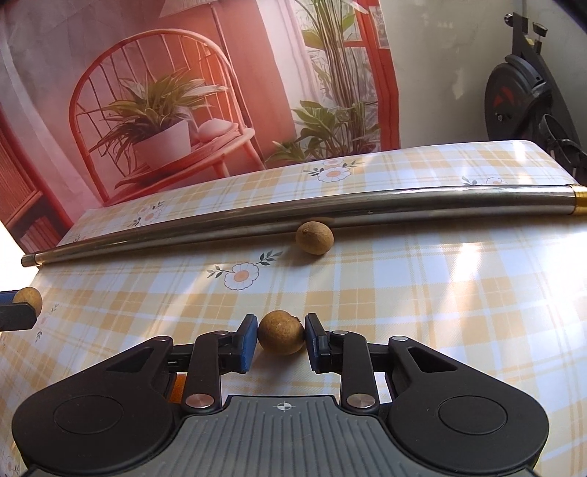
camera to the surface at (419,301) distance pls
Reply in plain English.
In this image, the depth of the surface at (419,301) is roughly 162 mm.
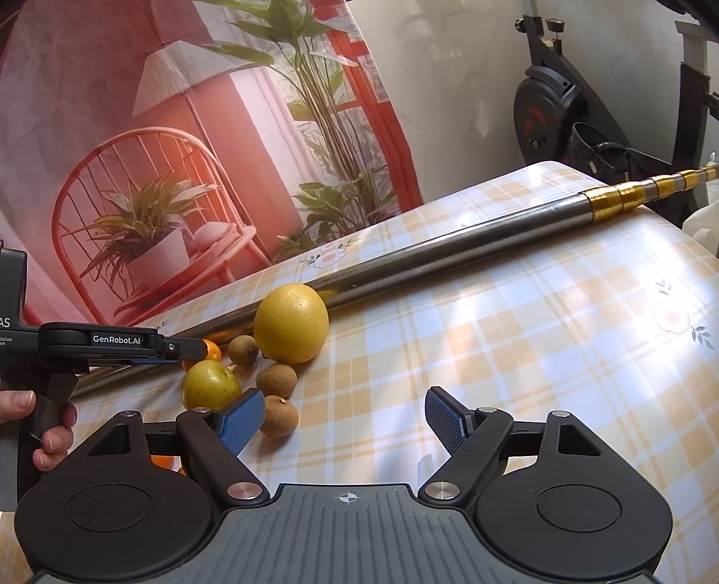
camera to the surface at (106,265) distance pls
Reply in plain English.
In this image, the depth of the surface at (106,265) is roughly 562 mm.
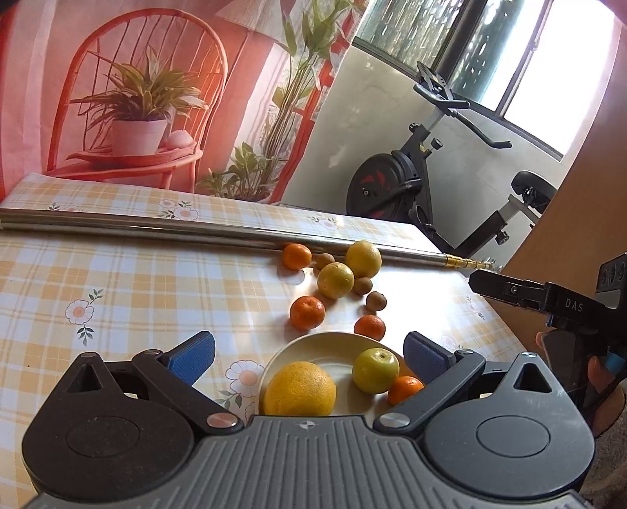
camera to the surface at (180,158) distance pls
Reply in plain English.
In this image, the depth of the surface at (180,158) is roughly 649 mm.
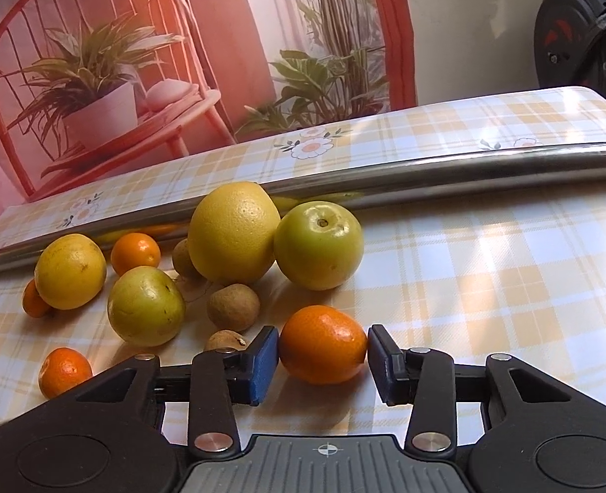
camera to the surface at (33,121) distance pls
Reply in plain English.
In this image, the depth of the surface at (33,121) is roughly 492 mm.
